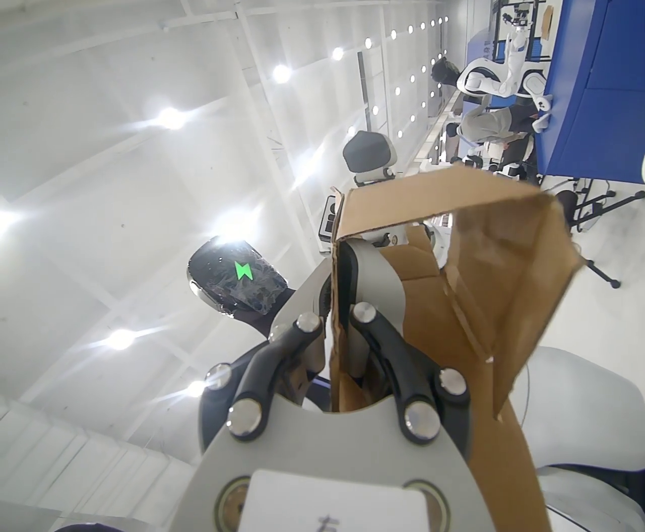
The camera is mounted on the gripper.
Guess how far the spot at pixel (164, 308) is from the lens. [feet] 9.7 ft
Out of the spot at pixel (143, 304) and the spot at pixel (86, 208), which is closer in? the spot at pixel (86, 208)
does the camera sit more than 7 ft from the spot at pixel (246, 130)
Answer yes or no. yes
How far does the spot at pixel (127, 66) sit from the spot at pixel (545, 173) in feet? 11.9 ft
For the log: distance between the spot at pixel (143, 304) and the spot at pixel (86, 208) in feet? 4.0 ft
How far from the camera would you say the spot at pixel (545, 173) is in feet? 2.8 ft
